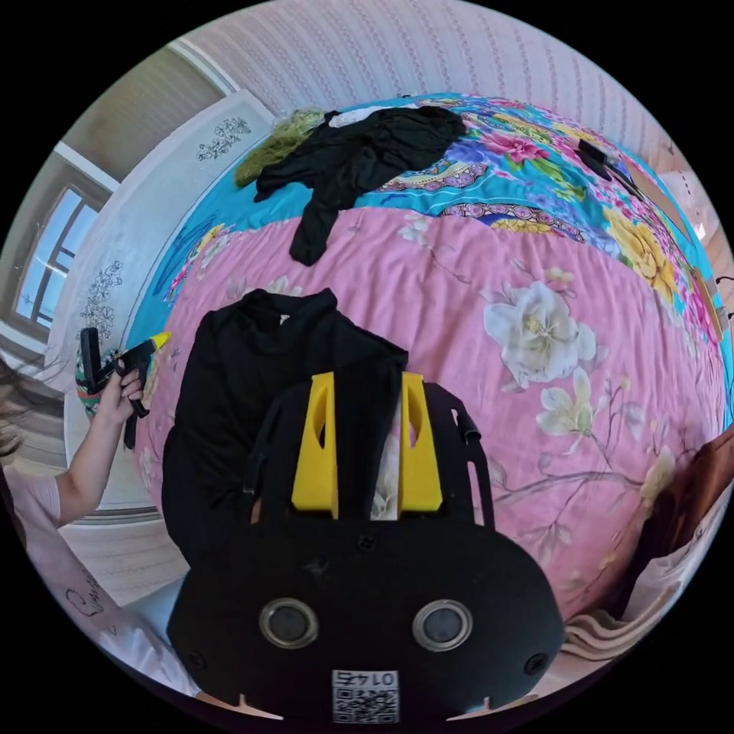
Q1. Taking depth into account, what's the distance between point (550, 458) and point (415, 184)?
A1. 19.1 inches

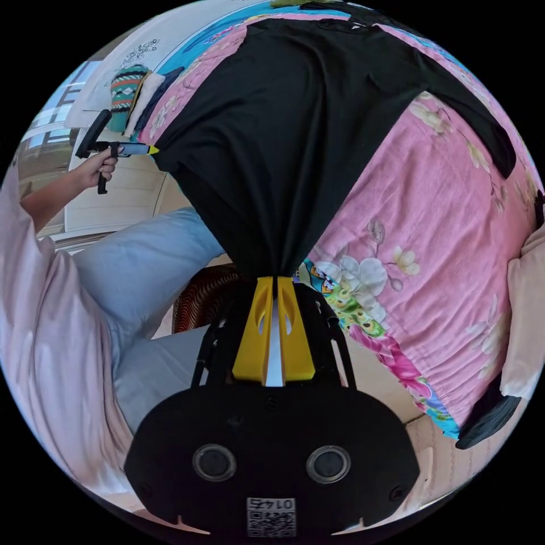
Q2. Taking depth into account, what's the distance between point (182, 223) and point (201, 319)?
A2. 11.4 inches

